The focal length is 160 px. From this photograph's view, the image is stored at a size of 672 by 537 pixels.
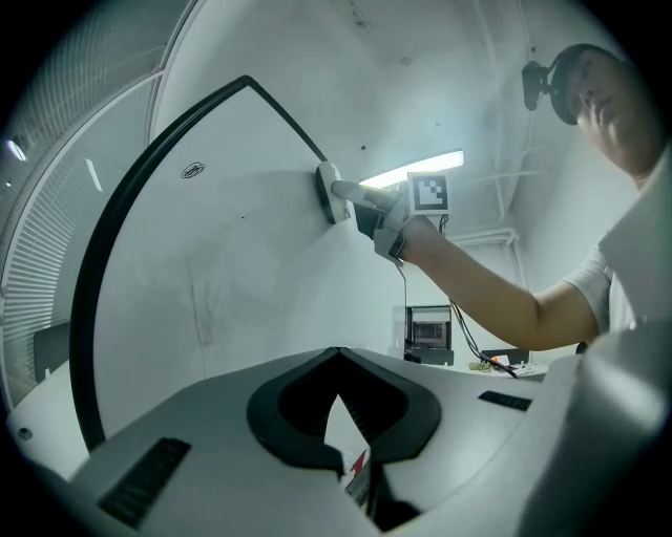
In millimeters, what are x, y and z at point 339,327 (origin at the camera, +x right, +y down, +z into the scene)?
(6, 114, 294)

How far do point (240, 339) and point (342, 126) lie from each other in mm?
2460

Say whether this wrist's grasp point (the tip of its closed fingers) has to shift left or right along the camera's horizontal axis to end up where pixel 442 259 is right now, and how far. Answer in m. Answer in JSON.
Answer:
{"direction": "right", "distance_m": 0.157}

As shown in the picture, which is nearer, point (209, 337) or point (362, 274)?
point (209, 337)

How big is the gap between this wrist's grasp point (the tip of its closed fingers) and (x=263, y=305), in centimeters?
10.6

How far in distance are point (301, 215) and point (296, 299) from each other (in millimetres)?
127

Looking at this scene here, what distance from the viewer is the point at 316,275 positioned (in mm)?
253

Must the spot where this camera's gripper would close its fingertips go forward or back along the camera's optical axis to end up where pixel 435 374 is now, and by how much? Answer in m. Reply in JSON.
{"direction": "back", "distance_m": 0.047}

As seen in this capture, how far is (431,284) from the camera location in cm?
260.9

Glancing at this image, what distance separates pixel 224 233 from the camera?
13.5 cm

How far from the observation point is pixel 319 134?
5.842 ft

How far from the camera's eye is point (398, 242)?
258 mm

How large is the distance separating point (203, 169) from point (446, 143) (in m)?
2.57

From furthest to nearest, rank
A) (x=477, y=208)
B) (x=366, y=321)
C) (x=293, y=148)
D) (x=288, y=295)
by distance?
(x=477, y=208)
(x=366, y=321)
(x=293, y=148)
(x=288, y=295)

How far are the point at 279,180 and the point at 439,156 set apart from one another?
173.1 cm

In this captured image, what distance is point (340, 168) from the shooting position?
228.9cm

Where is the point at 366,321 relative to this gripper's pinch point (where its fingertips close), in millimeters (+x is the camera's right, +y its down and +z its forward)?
(74, 89, 302)

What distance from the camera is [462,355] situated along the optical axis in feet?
6.68

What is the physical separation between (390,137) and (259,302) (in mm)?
2472

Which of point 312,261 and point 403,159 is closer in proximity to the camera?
point 312,261

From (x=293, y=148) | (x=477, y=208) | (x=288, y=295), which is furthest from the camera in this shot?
(x=477, y=208)

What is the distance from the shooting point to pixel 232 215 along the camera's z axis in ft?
0.47

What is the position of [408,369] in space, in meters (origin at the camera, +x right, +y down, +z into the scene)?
(0.039, 0.054, 0.072)

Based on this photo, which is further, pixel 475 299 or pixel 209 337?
pixel 475 299

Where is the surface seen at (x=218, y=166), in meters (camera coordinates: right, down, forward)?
(-0.123, -0.108, 0.126)

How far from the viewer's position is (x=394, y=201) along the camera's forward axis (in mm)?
228

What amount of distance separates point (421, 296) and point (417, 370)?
3.02 metres
